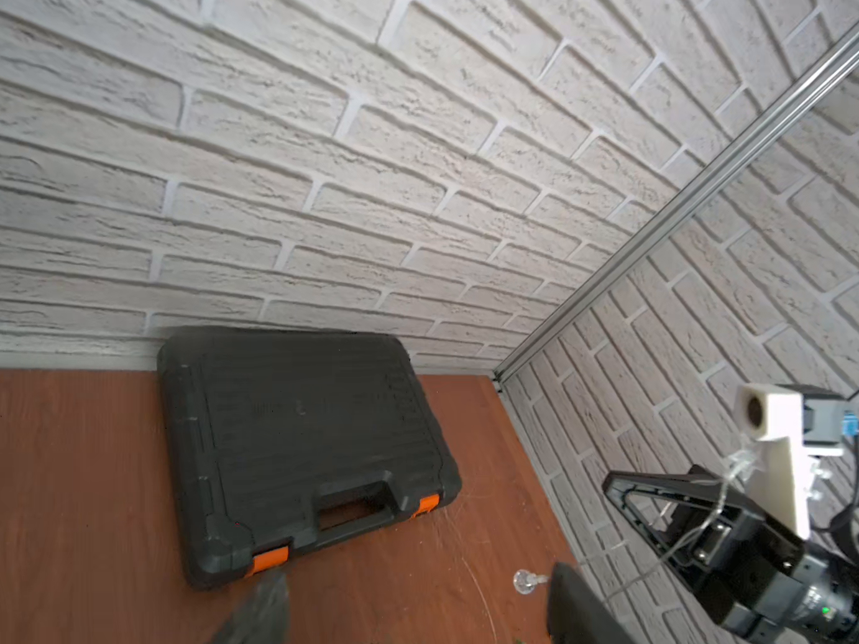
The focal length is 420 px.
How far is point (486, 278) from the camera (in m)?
0.712
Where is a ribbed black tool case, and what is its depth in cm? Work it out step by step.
Position in the image: (301, 423)
Edge pixels: (172, 469), (417, 382)
Size in pixels = sqrt((417 - 172)**2 + (469 - 382)**2) = 260 px
Physical size ~ 35.1 cm
Distance = focal length * physical size / size in pixels = 420 * 35.1 / 260 = 56.7 cm
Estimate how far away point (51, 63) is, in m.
0.311
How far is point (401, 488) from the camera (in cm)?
55.2
